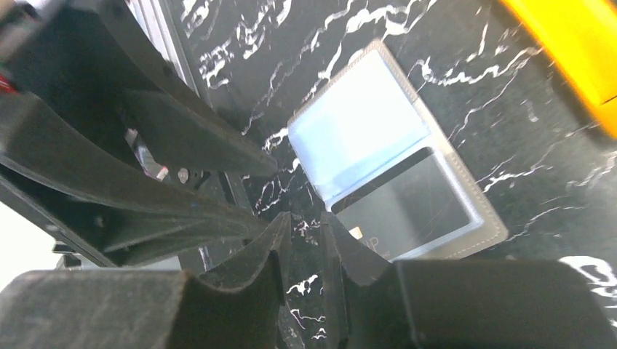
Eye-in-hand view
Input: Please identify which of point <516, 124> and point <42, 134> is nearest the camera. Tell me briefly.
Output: Looks like point <42, 134>.
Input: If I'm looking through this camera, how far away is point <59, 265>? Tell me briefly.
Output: Depth: 66.4 cm.
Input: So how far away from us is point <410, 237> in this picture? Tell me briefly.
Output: The camera is 20.4 cm from point <410, 237>.
